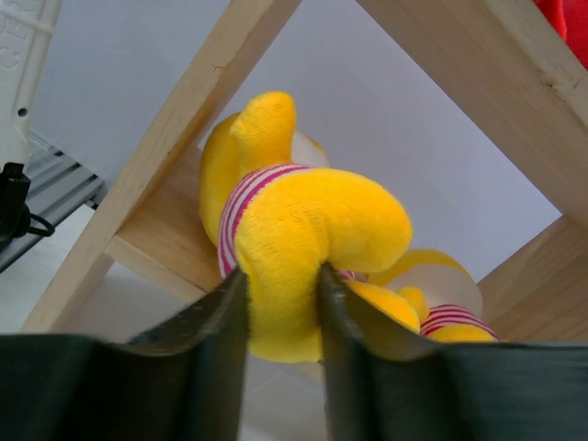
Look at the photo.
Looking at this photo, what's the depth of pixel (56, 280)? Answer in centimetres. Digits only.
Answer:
20.9
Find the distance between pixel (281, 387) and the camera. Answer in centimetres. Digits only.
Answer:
52.1
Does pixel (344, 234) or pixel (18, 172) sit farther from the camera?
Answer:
pixel (18, 172)
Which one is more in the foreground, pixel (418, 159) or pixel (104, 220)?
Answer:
pixel (104, 220)
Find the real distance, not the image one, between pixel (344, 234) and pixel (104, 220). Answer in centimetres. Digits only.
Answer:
13.4
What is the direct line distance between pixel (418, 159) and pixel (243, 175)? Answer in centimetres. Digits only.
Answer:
47.2
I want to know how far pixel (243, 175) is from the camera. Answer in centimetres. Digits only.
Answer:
18.9
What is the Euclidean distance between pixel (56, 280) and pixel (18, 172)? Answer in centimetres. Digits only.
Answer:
11.0
